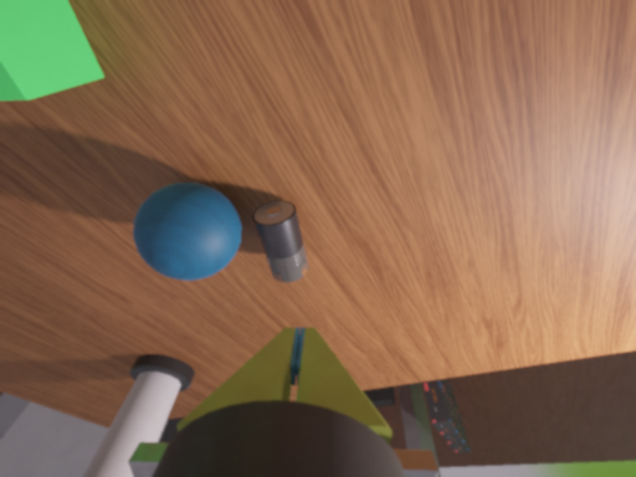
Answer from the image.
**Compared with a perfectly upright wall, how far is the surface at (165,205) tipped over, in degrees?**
23

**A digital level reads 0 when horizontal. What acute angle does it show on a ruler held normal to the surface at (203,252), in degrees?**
52

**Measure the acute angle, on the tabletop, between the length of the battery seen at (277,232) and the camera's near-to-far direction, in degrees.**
12

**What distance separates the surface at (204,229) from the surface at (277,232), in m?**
0.049

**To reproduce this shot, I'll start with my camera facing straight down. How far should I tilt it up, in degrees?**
40

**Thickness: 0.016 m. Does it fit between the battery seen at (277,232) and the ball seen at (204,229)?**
No

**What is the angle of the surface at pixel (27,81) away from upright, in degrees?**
0

